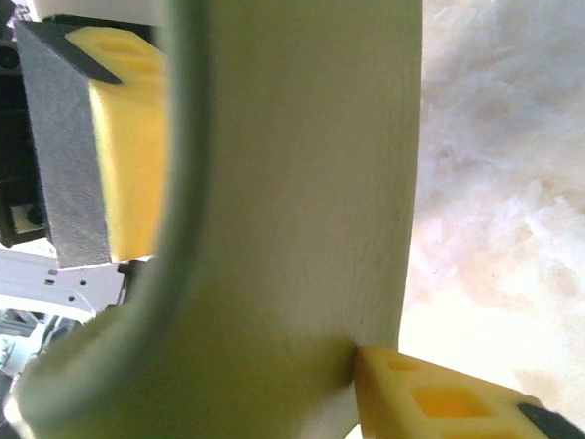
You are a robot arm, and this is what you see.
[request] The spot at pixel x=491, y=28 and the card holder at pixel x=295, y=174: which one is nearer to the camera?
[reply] Looks like the card holder at pixel x=295, y=174.
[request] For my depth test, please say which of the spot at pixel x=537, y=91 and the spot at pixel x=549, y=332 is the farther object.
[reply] The farther one is the spot at pixel x=537, y=91.
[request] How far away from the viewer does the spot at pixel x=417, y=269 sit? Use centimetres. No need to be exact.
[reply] Looks like 33 centimetres.
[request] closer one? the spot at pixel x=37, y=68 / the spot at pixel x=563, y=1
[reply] The nearer one is the spot at pixel x=37, y=68.
